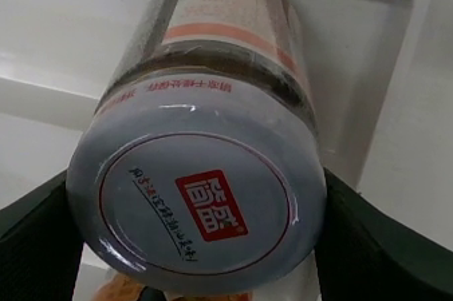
How far is the white-lidded bottle from me, looking through this camera? ~4.6 in.
